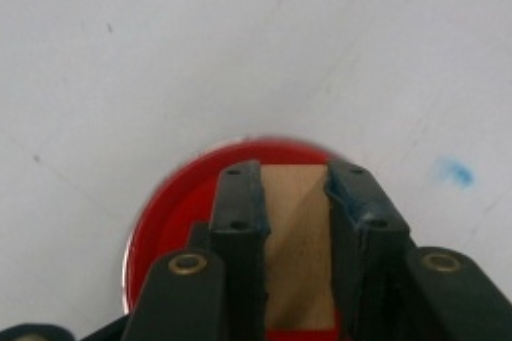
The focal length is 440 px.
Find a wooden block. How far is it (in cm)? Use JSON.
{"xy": [300, 305], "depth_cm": 10.3}
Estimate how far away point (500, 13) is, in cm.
14.6
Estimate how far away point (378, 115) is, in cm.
14.2
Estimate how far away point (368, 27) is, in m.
0.149
